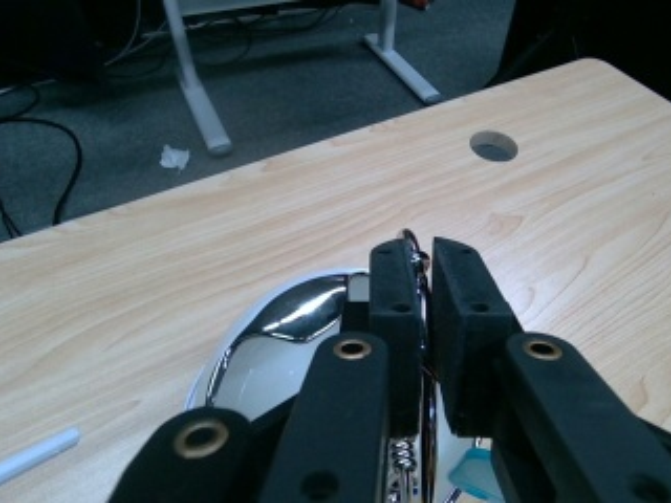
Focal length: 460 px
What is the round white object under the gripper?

It looks like a white bowl or plate holding some items.

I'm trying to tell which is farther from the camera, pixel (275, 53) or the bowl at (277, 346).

pixel (275, 53)

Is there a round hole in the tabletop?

Yes, there is.

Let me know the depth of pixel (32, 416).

29.0 centimeters

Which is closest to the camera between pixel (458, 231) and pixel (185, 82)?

pixel (458, 231)

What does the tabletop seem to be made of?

Light wood or wood laminate.

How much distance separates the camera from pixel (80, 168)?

136.2 centimeters

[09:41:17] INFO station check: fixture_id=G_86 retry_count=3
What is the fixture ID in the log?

G_86

